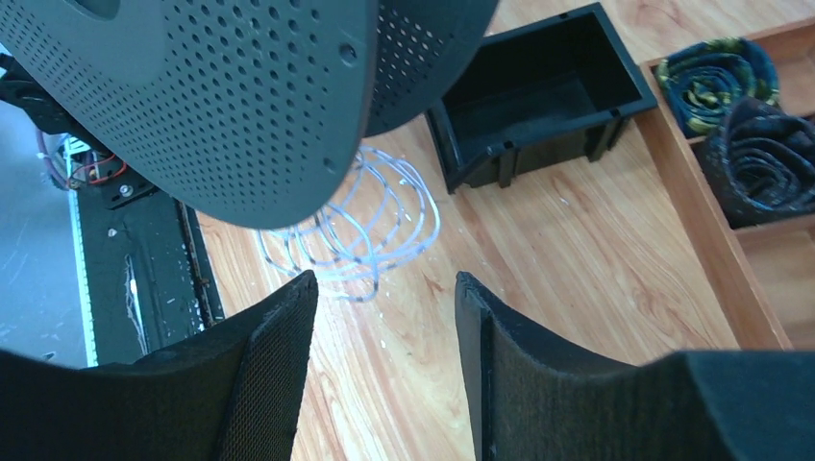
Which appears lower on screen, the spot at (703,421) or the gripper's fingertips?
the spot at (703,421)
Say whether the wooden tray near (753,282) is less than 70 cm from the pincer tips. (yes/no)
yes
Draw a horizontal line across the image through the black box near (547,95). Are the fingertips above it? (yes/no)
no
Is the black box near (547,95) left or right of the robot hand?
right
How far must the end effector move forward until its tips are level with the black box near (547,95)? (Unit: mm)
307 mm
